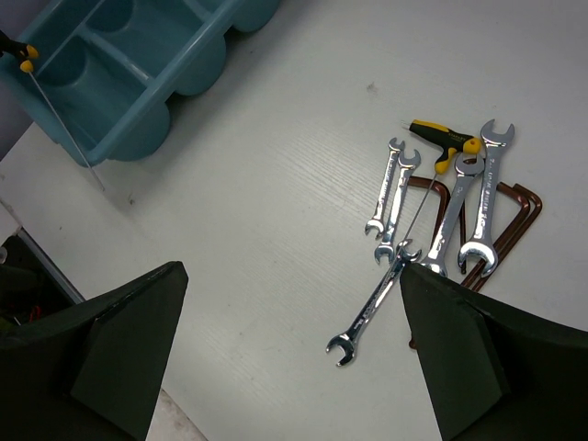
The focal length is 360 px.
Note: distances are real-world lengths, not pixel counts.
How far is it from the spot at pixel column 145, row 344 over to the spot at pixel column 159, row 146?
45.3cm
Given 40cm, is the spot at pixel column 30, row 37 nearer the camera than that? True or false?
false
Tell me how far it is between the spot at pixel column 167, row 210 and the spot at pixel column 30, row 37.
34.7cm
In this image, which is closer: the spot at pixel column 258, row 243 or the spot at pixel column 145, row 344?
the spot at pixel column 145, row 344
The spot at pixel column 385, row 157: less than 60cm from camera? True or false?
true
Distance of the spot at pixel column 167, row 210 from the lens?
48.0cm
